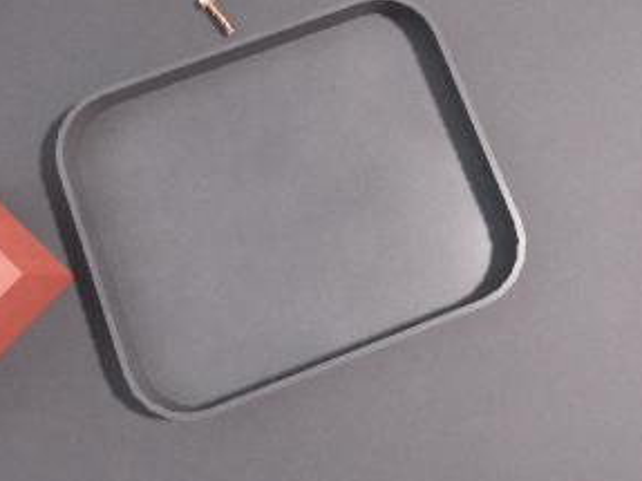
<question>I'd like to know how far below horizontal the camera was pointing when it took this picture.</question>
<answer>85°</answer>
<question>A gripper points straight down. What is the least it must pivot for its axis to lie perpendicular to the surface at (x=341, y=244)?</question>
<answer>0°</answer>
